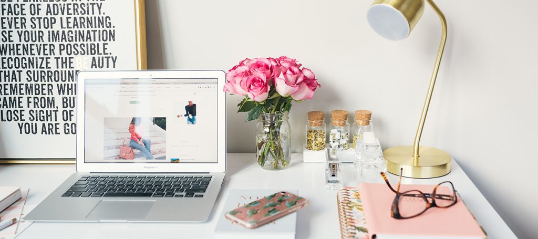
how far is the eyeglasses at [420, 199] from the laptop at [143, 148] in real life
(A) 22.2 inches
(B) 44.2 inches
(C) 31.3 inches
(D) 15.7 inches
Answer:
A
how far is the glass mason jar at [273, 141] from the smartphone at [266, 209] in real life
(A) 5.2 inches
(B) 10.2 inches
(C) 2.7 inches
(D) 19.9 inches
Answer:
B
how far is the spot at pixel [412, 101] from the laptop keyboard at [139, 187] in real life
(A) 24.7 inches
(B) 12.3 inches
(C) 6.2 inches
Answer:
A
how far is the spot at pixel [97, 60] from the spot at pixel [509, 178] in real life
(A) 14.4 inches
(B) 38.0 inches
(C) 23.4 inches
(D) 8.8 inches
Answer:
B
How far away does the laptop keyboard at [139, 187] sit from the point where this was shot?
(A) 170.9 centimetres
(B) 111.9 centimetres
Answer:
B
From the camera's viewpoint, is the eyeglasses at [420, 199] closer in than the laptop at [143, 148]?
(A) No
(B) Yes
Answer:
B
